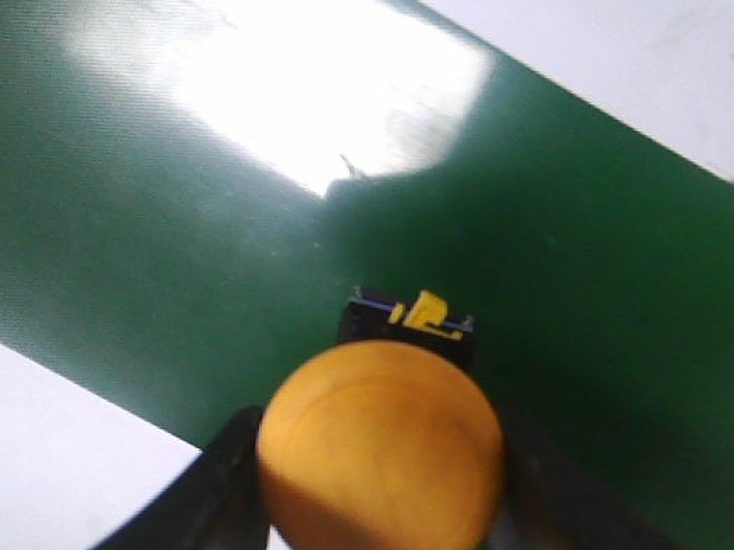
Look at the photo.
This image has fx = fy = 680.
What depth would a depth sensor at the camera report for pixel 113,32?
around 0.201 meters
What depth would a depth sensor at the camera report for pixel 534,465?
around 0.089 meters
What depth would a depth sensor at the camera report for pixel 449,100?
around 0.198 meters
